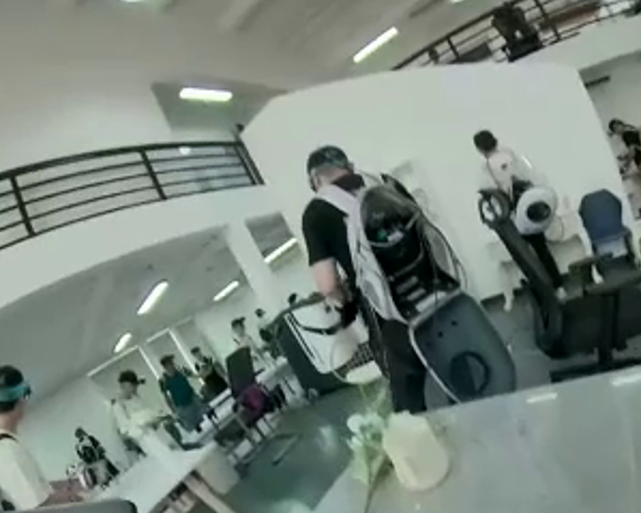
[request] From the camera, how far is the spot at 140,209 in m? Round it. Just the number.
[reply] 3.6
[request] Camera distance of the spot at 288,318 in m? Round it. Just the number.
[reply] 3.5
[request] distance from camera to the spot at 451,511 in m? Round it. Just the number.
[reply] 0.3
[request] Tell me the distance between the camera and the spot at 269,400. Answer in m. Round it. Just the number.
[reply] 2.6
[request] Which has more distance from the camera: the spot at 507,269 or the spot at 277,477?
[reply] spot at 507,269
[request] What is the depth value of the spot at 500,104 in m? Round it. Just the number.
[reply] 3.1
